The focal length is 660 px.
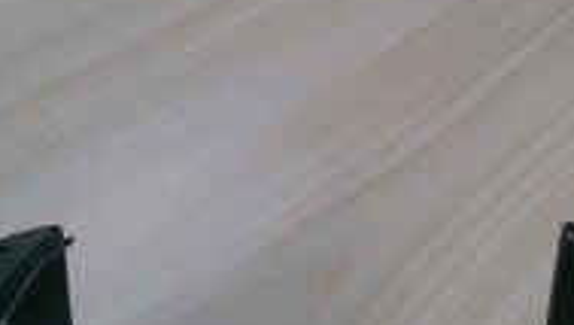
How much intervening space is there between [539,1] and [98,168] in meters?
0.15

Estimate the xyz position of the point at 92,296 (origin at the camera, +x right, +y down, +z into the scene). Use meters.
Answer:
(-0.040, 0.027, 0.131)

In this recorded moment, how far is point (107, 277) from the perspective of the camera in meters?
0.13

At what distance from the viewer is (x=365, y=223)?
0.518ft

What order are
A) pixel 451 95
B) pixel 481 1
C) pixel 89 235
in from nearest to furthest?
pixel 89 235 → pixel 451 95 → pixel 481 1

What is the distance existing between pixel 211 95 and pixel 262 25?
0.095 ft

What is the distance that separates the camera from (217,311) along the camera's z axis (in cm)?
13.7

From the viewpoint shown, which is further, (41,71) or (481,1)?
(481,1)

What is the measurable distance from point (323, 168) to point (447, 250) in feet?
0.12

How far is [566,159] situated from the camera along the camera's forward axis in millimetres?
187

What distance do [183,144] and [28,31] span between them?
0.155ft

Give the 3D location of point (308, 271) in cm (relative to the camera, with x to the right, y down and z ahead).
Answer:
(0.5, 2.5, 14.7)

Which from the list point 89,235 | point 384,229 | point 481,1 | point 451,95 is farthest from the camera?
point 481,1

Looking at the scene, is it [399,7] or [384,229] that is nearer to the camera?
[384,229]

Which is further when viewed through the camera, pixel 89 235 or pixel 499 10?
pixel 499 10

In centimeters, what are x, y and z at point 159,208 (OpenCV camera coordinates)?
(-2.9, 1.0, 14.5)

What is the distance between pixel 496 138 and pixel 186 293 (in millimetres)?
97

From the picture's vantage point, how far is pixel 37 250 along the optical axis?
3.40 inches

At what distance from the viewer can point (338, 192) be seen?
16.0cm

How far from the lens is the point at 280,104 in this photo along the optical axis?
0.555 ft

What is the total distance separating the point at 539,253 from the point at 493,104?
45mm

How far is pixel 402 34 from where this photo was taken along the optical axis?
0.19 meters

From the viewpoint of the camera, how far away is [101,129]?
0.15 meters
